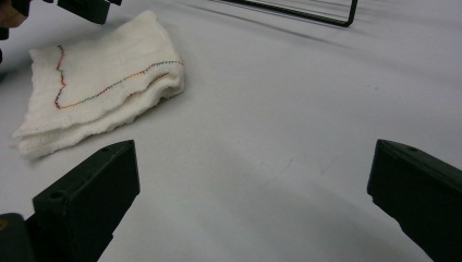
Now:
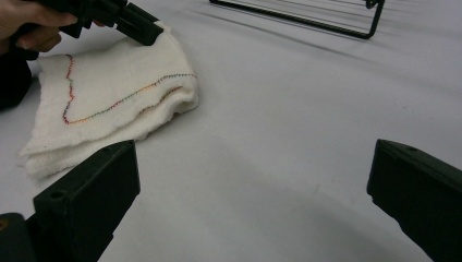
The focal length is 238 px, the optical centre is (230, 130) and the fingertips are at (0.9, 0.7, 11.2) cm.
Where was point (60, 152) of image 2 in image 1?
[51, 134]
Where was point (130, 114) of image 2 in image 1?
[118, 98]
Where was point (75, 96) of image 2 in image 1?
[67, 84]
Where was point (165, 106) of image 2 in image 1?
[151, 91]
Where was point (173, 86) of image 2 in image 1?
[160, 73]
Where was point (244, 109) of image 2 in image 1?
[227, 93]
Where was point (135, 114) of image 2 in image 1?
[123, 98]
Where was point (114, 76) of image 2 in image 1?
[105, 65]
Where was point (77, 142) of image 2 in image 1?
[68, 125]
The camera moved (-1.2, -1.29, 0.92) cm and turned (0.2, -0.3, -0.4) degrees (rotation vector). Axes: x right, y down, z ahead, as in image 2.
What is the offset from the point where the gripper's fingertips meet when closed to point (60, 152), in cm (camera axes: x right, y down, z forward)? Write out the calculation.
Match in image 1: (51, 134)
Lens distortion: small
Corrected for the turn = (51, 134) rotated by (-0.2, 0.3, 0.4) degrees = (53, 134)
Parallax in y = 134 - 152 = -18 px
Pixels from centre = 134 - 130 = 4 px
Depth = (focal length × move down - pixels from centre × move ahead) / parallax = (238 × (-1.29) - 4 × 0.92) / (-18) = (-307.02 - 3.68) / (-18) = -310.7 / (-18) = 17.3 cm
Right of the camera = (x - centre x) × depth / focal length = (60 - 230) × 17.3 / 238 = -12.4 cm
Down from the camera = (y - centre y) × depth / focal length = (152 - 130) × 17.3 / 238 = 1.6 cm
Offset = (right, down, depth) - fingertips = (-12.4, 1.6, 17.3) - (0.9, 0.7, 11.2) = (-13.3, 0.9, 6.1) cm
Is that point where the fingertips would close? no
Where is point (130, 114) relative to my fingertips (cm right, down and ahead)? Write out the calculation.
Match in image 1: (118, 98)
Lens distortion: small
Corrected for the turn = (118, 98) rotated by (-0.2, 0.3, 0.4) degrees = (120, 98)
Parallax in y = 98 - 114 = -16 px
Pixels from centre = 98 - 130 = -32 px
Depth = (focal length × move down - pixels from centre × move ahead) / parallax = (238 × (-1.29) - (-32) × 0.92) / (-16) = (-307.02 - (-29.44)) / (-16) = -277.58 / (-16) = 17.3 cm
Right of the camera = (x - centre x) × depth / focal length = (130 - 230) × 17.3 / 238 = -7.3 cm
Down from the camera = (y - centre y) × depth / focal length = (114 - 130) × 17.3 / 238 = -1.2 cm
Offset = (right, down, depth) - fingertips = (-7.3, -1.2, 17.3) - (0.9, 0.7, 11.2) = (-8.2, -1.9, 6.1) cm
Is that point where the fingertips would close? no
